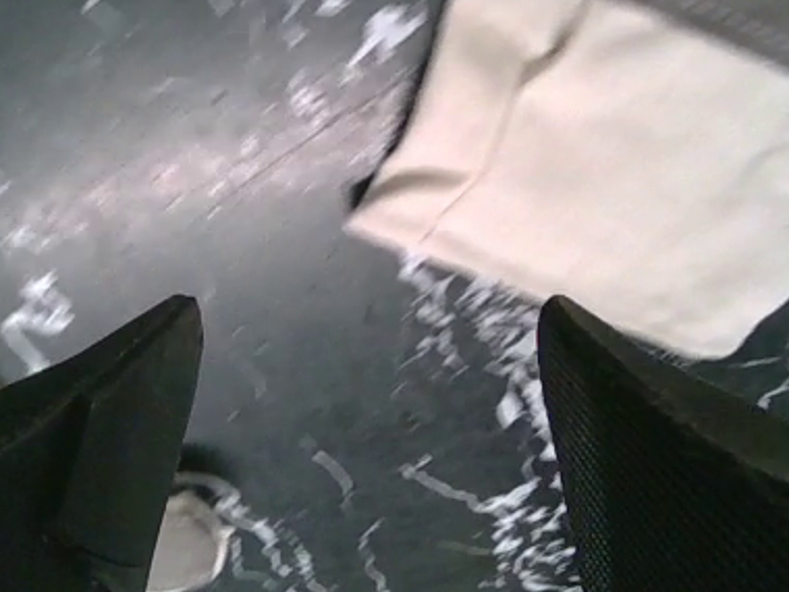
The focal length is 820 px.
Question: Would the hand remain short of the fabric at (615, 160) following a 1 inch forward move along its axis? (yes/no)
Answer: yes

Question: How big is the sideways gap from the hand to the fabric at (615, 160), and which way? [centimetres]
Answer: right 6.1 centimetres

